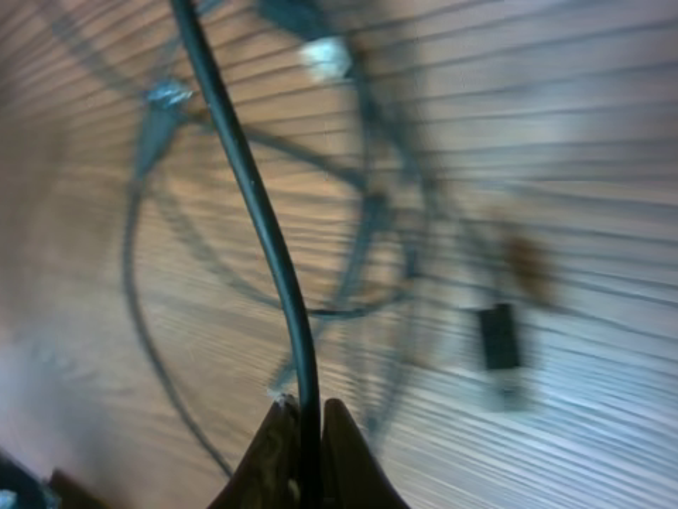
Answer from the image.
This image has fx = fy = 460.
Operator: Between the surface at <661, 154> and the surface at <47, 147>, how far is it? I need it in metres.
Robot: approx 0.289 meters
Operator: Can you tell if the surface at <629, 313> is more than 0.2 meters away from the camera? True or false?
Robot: False.
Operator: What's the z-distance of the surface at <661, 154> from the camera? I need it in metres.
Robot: The surface at <661, 154> sits about 0.113 meters away.
